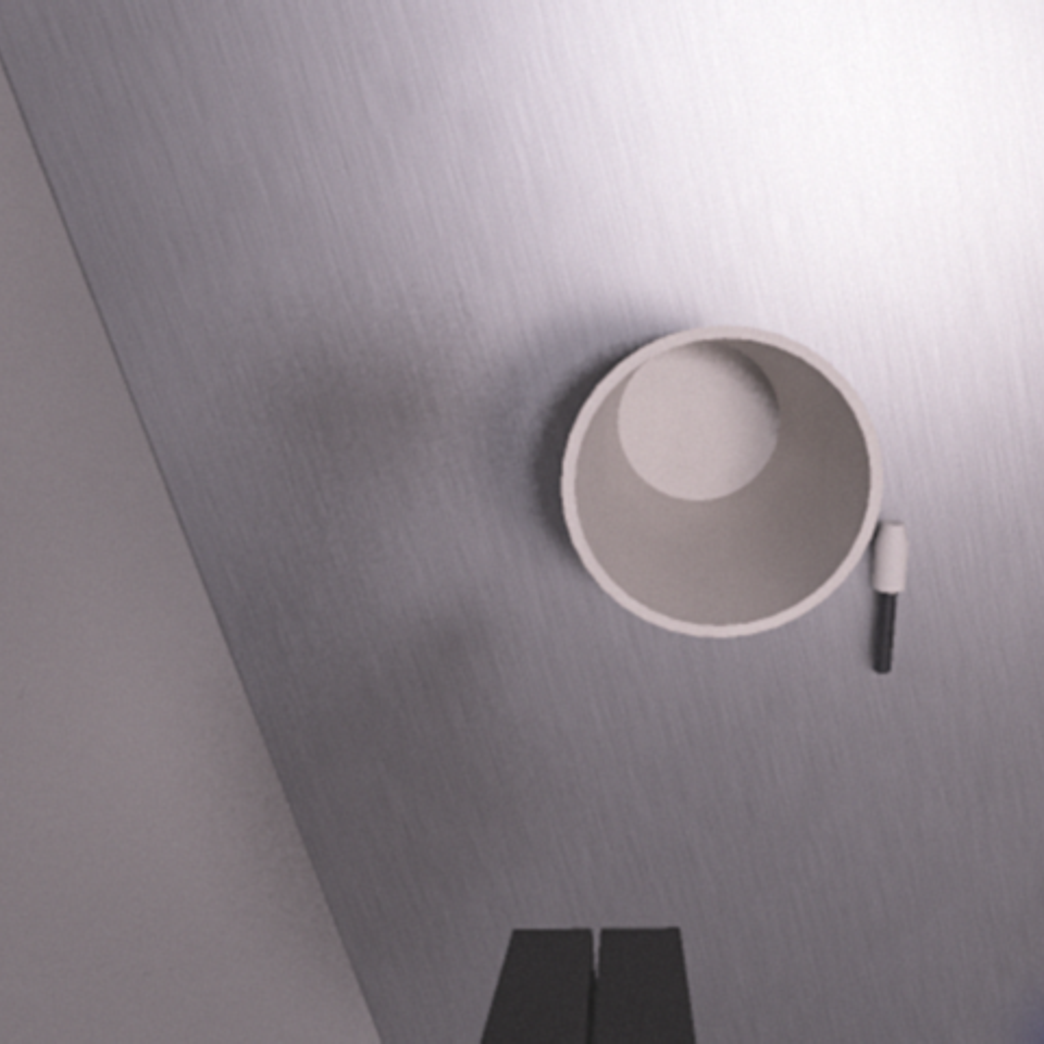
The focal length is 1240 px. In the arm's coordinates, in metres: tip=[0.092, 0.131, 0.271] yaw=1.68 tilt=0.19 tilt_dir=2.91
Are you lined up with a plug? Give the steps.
Plug: at (888, 588)
Where the gripper would land: (599, 475)
Error right in the picture ≈ 0.091 m
Error up in the picture ≈ -0.049 m
Picture right, in the arm's axes = (cos(yaw), sin(yaw)) = (cos(1.68), sin(1.68)) = (-0.109, 0.994)
Picture up, in the arm's axes = (-sin(yaw), cos(yaw)) = (-0.994, -0.109)
Move = error right × picture right + error up × picture up = 0.091 × (-0.109, 0.994) + (-0.049) × (-0.994, -0.109) = (0.039, 0.096) m
Goal = tip + move = (0.092, 0.131) + (0.039, 0.096) = (0.131, 0.227) m
Distance to move = √(0.039² + 0.096²) = 0.104 m
Lined up (within 0.02 m)? 0.104 ≥ 0.02, so no
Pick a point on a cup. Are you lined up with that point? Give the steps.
Cup: at (723, 481)
Where the gripper would land: (599, 475)
Error right in the picture ≈ 0.039 m
Error up in the picture ≈ -0.013 m
Picture right, in the arm's axes = (cos(yaw), sin(yaw)) = (cos(1.68), sin(1.68)) = (-0.109, 0.994)
Picture up, in the arm's axes = (-sin(yaw), cos(yaw)) = (-0.994, -0.109)
Move = error right × picture right + error up × picture up = 0.039 × (-0.109, 0.994) + (-0.013) × (-0.994, -0.109) = (0.009, 0.040) m
Goal = tip + move = (0.092, 0.131) + (0.009, 0.040) = (0.101, 0.171) m
Distance to move = √(0.009² + 0.040²) = 0.041 m
Lined up (within 0.02 m)? 0.041 ≥ 0.02, so no
